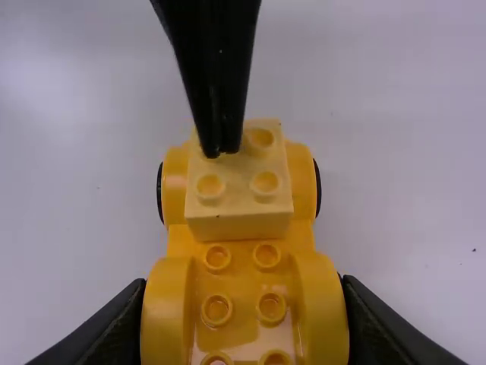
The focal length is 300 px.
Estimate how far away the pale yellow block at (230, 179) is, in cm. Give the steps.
True span ~ 3.0 cm
Endpoints: (186, 181), (290, 178)
Span in the image = sqrt((290 - 186)**2 + (181 - 178)**2) = 104 px
Distance from the camera = focal length * true span / span in the image = 300 * 3.0 / 104 = 8.7 cm
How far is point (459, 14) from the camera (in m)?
0.237
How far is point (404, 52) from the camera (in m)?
0.204
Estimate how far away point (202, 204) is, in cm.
8.5
